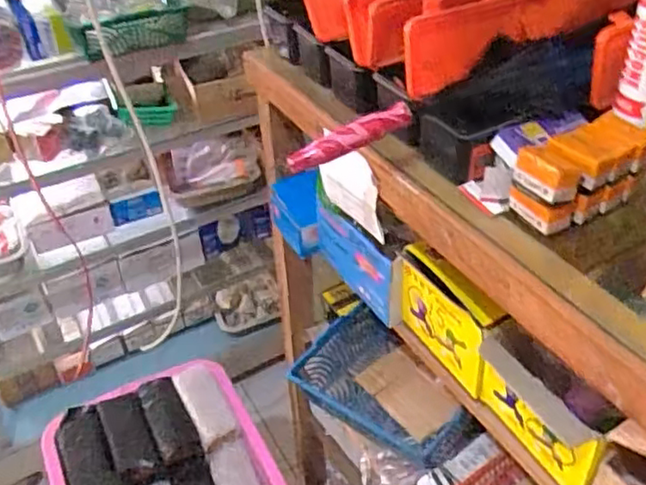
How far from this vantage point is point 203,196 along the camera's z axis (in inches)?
58.66

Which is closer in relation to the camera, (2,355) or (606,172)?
(606,172)

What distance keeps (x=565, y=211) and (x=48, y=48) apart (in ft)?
3.288

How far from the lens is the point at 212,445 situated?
1.103 m

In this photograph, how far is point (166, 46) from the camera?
4.012 feet

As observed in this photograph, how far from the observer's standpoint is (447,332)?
0.730 meters

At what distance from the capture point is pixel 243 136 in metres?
1.500

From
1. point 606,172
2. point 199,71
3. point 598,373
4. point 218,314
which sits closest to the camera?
point 598,373

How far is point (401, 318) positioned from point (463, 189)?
0.920 feet

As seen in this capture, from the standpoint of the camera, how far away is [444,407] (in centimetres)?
100.1

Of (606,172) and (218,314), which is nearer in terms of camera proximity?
(606,172)

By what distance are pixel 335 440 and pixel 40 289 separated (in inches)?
28.46

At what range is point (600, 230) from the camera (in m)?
0.710

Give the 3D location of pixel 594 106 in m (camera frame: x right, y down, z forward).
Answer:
(0.264, -0.132, 0.599)

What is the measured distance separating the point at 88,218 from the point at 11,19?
0.468 meters

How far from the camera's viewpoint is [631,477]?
635 mm

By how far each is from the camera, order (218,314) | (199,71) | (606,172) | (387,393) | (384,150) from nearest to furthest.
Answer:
(606,172) → (384,150) → (387,393) → (199,71) → (218,314)

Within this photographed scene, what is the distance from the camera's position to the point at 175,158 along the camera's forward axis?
1.567 m

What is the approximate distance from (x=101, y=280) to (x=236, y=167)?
0.436 metres

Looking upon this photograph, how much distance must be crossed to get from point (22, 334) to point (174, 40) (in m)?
0.834

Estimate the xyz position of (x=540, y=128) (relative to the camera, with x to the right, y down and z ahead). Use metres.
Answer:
(0.208, -0.108, 0.592)

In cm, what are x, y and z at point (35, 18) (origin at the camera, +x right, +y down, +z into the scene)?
(-52.0, -40.8, 118.2)

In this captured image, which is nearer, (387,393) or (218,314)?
(387,393)
